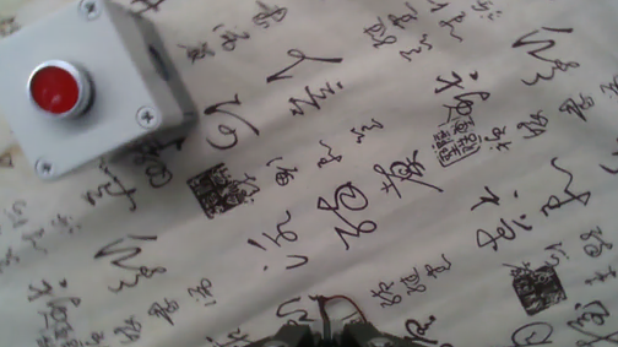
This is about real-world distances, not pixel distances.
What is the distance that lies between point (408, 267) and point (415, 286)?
0.01 m

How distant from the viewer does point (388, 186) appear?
1.223 feet

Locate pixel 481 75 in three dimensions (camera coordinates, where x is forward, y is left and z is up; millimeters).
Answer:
(356, -112, 64)

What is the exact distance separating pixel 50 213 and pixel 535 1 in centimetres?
34.8

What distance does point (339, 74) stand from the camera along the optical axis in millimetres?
363

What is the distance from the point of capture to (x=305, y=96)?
14.37 inches

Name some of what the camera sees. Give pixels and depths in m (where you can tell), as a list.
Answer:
- grey box (81,86): 0.278 m
- glasses (334,304)

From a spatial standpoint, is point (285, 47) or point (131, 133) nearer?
point (131, 133)

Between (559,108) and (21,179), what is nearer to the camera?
(559,108)

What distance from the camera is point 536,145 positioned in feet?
1.20

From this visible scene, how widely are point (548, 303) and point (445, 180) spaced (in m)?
0.11

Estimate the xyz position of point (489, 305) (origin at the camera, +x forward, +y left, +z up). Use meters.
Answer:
(0.382, -0.126, -0.093)

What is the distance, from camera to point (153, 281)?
1.273ft

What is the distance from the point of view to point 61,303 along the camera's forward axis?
392mm

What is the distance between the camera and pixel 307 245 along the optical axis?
1.249ft

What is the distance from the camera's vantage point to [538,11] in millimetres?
352

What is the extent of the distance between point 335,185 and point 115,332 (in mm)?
184
